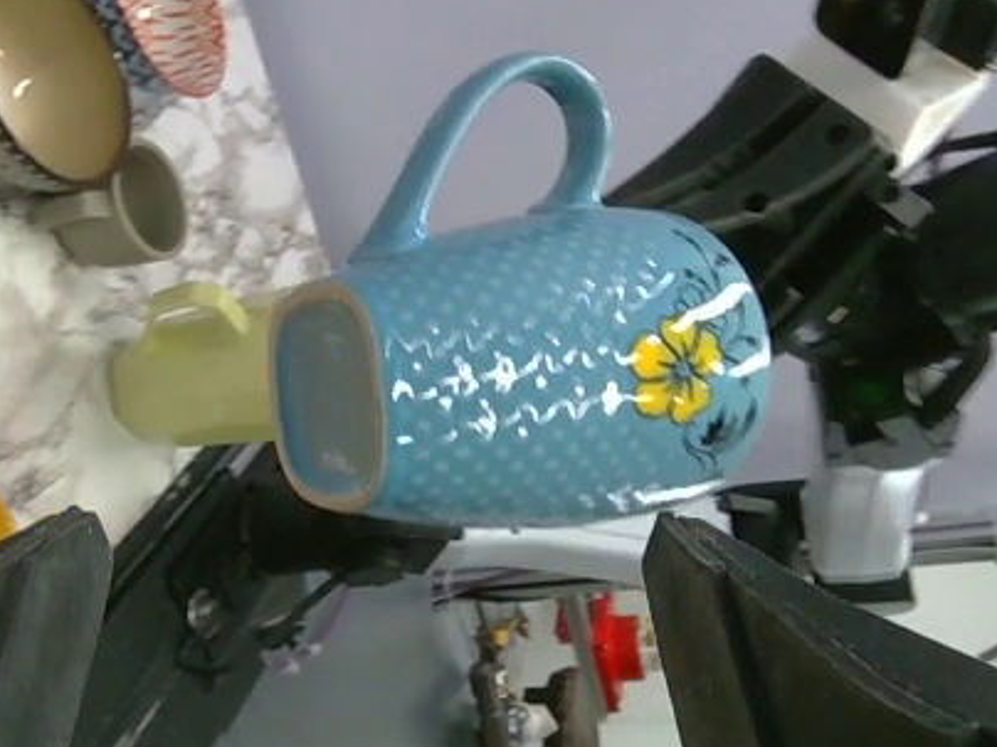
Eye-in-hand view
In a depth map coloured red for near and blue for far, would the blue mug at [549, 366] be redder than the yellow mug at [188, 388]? yes
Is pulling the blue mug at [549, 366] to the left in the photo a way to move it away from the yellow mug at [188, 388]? no
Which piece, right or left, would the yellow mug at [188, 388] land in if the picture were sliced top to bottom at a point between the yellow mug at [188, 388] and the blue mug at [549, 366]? left
